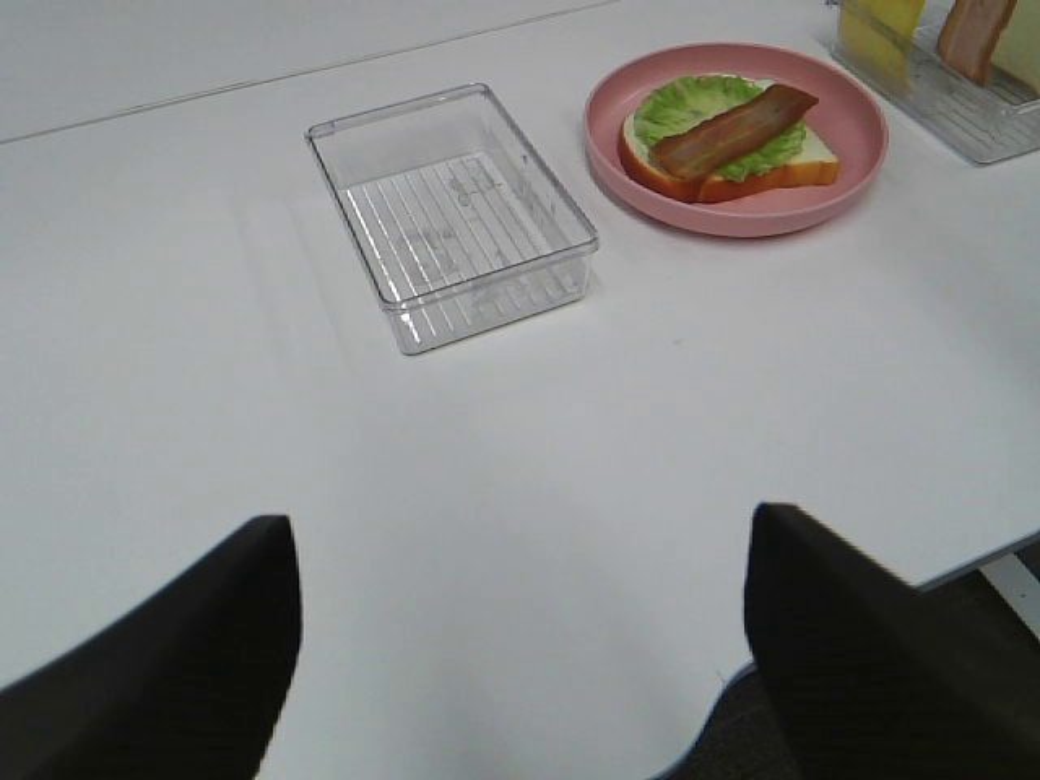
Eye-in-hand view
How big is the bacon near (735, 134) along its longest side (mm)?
121
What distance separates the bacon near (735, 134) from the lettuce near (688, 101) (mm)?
61
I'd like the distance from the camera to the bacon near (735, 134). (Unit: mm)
545
